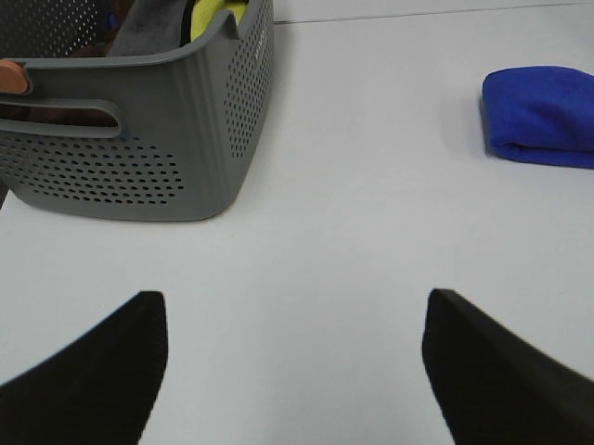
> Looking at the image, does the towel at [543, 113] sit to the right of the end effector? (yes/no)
yes
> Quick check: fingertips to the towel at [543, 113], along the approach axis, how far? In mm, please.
360 mm
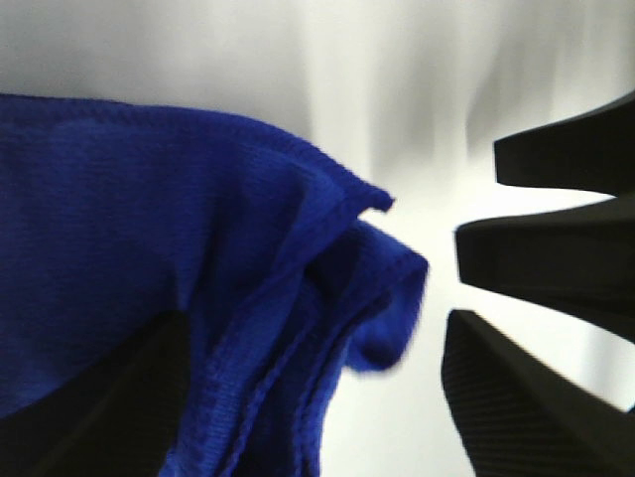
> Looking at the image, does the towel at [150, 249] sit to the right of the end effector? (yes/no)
no
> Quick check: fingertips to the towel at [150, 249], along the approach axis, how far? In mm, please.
7 mm
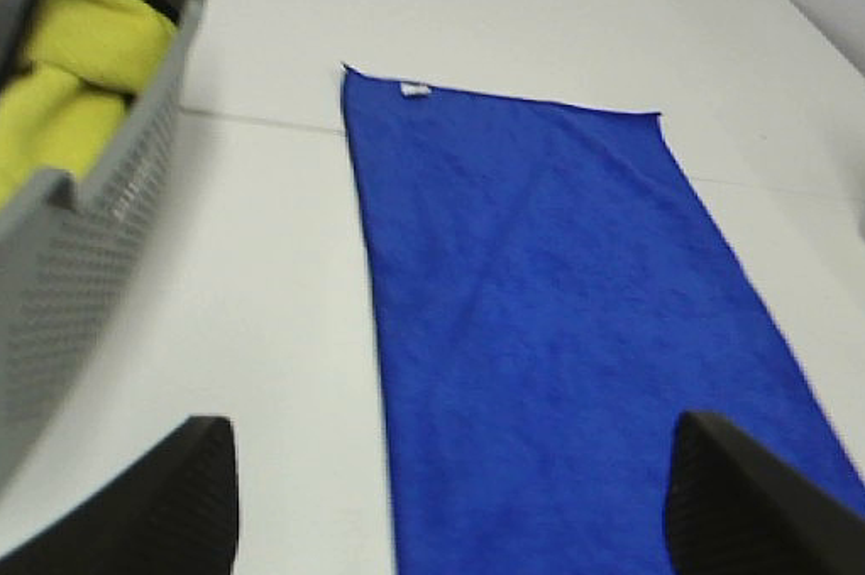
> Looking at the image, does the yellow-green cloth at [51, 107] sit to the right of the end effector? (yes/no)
no
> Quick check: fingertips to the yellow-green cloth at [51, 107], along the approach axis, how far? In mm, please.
332 mm
